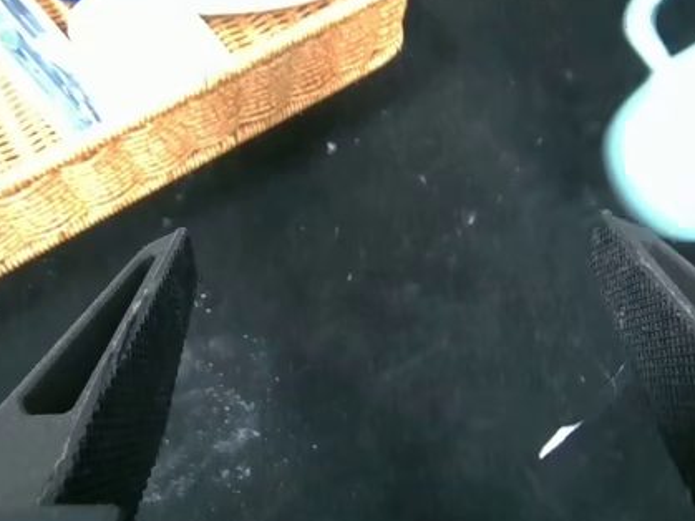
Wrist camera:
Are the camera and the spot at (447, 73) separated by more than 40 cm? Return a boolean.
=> False
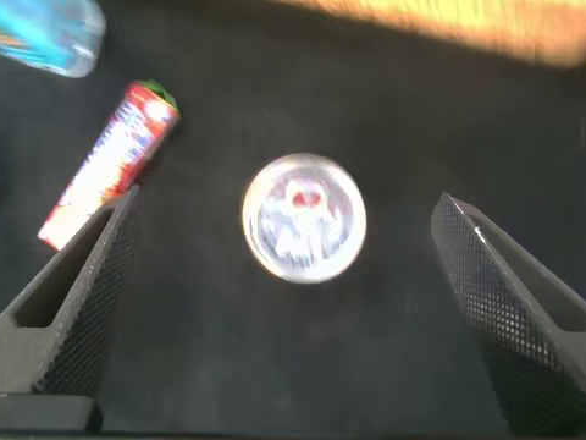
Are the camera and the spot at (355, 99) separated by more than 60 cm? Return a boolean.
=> False
